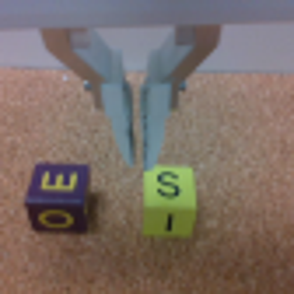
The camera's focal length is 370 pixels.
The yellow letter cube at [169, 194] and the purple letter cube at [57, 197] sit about seventy millimetres from each other.
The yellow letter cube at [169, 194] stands thirty-four millimetres high.
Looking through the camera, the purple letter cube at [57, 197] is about two hundred twenty-nine millimetres away.
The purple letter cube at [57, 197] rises thirty-five millimetres from the table.
